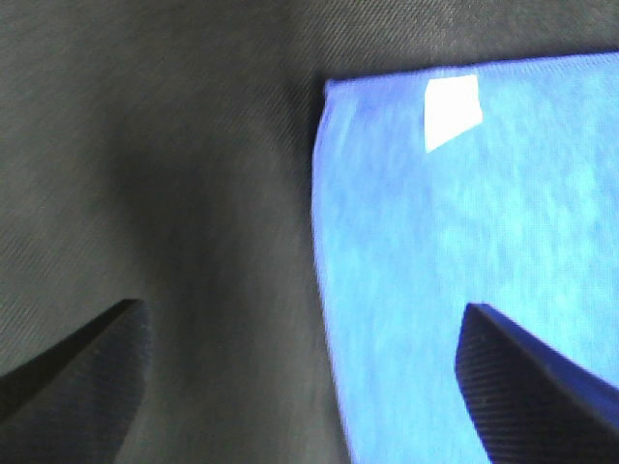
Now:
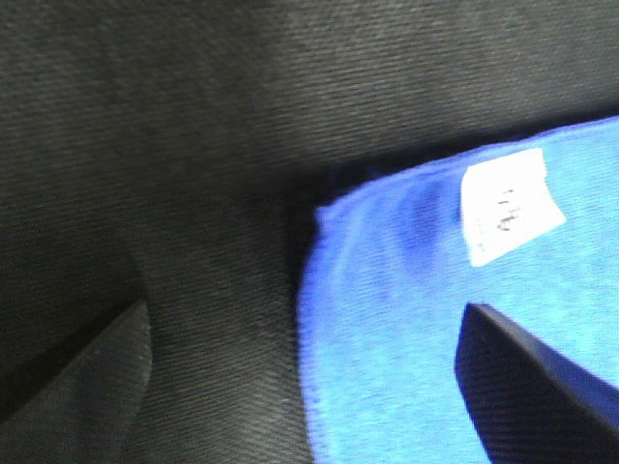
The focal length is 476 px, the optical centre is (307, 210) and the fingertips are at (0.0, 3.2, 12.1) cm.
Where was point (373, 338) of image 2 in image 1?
[362, 197]
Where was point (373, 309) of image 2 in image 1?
[362, 176]
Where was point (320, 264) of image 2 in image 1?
[328, 132]
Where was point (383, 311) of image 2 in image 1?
[368, 178]
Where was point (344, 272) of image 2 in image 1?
[345, 145]
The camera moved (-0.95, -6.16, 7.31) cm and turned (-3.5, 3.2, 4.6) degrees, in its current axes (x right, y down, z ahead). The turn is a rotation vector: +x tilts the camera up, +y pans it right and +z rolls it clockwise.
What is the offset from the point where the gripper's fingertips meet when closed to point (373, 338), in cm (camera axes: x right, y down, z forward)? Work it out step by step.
Same point in image 1: (362, 197)
Lens distortion: small
With the camera's turn undone = (362, 197) rotated by (3.5, -3.2, -4.6) degrees = (333, 165)
Parallax in y = 165 − 338 = -173 px
Pixels from centre = 165 − 210 = -45 px
Depth = (focal length × move down − pixels from centre × move ahead) / parallax = (476 × (-6.16) − (-45) × 7.31) / (-173) = (-2932.16 − (-328.95)) / (-173) = -2603.21 / (-173) = 15.0 cm
Right of the camera = (x − centre x) × depth / focal length = (373 − 307) × 15.0 / 476 = 2.1 cm
Down from the camera = (y − centre y) × depth / focal length = (338 − 210) × 15.0 / 476 = 4.0 cm
From the fingertips = (right, down, depth) − fingertips = (2.1, 4.0, 15.0) − (0.0, 3.2, 12.1) = (2.1, 0.8, 2.9) cm
Between the fingers? no
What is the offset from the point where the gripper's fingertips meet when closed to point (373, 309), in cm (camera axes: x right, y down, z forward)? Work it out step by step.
Same point in image 1: (362, 176)
Lens distortion: small
With the camera's turn undone = (362, 176) rotated by (3.5, -3.2, -4.6) degrees = (331, 144)
Parallax in y = 144 − 309 = -165 px
Pixels from centre = 144 − 210 = -66 px
Depth = (focal length × move down − pixels from centre × move ahead) / parallax = (476 × (-6.16) − (-66) × 7.31) / (-165) = (-2932.16 − (-482.46)) / (-165) = -2449.7 / (-165) = 14.8 cm
Right of the camera = (x − centre x) × depth / focal length = (373 − 307) × 14.8 / 476 = 2.1 cm
Down from the camera = (y − centre y) × depth / focal length = (309 − 210) × 14.8 / 476 = 3.1 cm
From the fingertips = (right, down, depth) − fingertips = (2.1, 3.1, 14.8) − (0.0, 3.2, 12.1) = (2.1, -0.1, 2.7) cm
Between the fingers? no
